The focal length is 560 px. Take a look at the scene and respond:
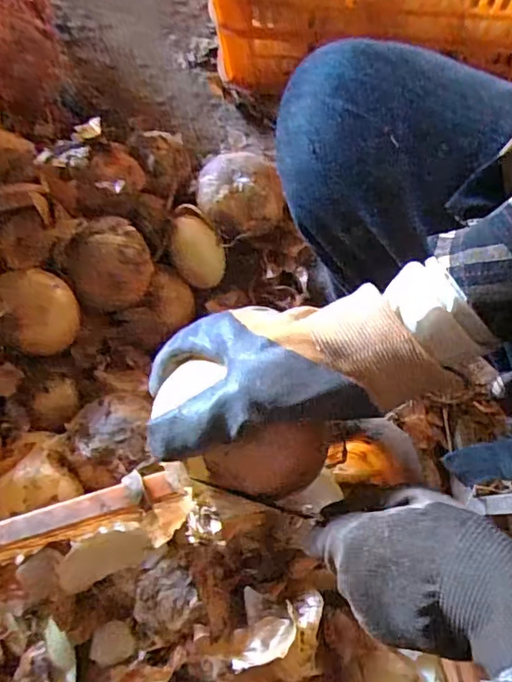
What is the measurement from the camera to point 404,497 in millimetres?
273

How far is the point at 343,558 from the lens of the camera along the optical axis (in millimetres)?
264

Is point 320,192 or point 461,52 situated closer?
point 320,192

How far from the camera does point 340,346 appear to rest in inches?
10.83

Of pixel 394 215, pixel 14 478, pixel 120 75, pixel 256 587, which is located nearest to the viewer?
pixel 394 215

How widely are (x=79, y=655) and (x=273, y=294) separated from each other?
43.6 centimetres

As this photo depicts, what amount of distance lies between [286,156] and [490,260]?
142 millimetres

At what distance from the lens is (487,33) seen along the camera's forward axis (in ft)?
2.168

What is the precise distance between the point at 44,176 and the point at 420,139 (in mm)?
418

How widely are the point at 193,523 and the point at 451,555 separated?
0.452 ft

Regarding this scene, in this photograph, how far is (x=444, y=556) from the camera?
0.244 metres

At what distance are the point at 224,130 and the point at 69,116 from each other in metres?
0.192

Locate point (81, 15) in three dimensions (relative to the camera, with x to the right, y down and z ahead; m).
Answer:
(-0.227, -0.424, 0.837)

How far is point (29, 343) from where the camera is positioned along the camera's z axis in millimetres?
589

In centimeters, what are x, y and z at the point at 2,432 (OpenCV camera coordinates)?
(-24.4, 9.3, 55.5)

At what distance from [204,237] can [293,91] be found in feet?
1.143

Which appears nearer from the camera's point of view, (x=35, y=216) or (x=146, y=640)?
(x=146, y=640)

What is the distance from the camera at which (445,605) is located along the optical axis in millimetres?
241

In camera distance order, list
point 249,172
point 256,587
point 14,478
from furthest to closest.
point 249,172, point 14,478, point 256,587

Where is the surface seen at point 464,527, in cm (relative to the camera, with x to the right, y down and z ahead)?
(10.0, 9.0, 25.2)

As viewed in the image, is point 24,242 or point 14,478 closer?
point 14,478

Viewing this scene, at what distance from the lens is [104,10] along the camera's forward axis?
0.871m

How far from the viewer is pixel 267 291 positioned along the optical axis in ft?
2.279
